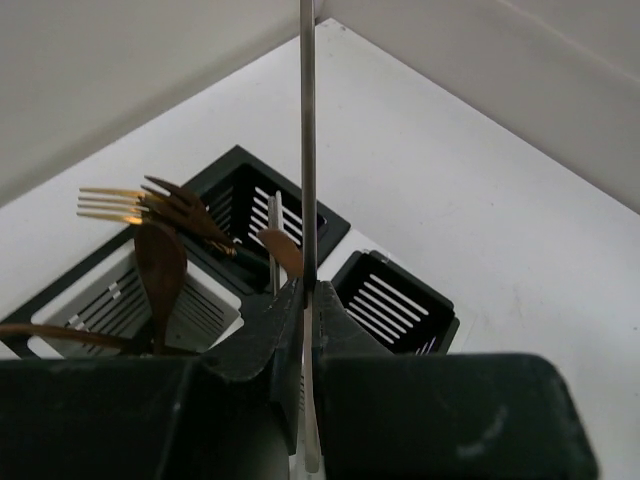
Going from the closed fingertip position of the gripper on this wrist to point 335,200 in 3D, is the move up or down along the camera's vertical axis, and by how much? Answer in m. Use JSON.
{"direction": "up", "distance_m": 0.069}

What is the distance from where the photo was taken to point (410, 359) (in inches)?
1.33

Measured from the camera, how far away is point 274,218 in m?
0.208

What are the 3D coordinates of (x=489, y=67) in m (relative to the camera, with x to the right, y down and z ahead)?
(0.253, -0.271, 0.590)

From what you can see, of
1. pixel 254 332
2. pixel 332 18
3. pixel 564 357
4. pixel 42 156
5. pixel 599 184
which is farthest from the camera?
pixel 332 18

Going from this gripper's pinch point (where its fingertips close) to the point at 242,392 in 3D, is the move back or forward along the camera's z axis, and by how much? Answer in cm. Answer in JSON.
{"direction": "back", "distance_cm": 10.5}

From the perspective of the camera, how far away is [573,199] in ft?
1.890

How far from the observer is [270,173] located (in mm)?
287

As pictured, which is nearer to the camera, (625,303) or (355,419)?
(355,419)

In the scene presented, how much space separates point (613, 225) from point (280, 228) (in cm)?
57.7

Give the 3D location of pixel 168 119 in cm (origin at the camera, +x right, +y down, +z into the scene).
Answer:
(-18.2, -14.9, 45.9)

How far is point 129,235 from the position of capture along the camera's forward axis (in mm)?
233

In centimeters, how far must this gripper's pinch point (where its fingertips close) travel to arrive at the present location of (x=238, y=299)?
9.2

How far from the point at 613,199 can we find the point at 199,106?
0.628 metres

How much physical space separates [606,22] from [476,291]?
37.9 centimetres

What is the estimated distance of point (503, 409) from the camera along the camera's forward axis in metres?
0.031

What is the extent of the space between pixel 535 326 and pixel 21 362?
0.493 m

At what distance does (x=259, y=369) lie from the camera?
67mm

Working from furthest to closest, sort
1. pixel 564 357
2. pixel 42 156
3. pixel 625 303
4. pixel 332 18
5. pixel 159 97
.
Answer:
pixel 332 18 → pixel 625 303 → pixel 159 97 → pixel 564 357 → pixel 42 156

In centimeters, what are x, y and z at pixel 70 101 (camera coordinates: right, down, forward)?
(-23.5, -13.4, 36.1)

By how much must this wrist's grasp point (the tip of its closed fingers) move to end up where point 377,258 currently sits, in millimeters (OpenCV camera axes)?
(44, -7, 122)

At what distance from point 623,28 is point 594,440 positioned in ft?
1.585

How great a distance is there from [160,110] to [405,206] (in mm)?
322

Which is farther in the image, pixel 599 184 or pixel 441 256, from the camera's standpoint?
pixel 599 184

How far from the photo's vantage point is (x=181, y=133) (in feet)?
1.488

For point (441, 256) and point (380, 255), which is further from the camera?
point (441, 256)

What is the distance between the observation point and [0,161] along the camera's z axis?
0.338 meters
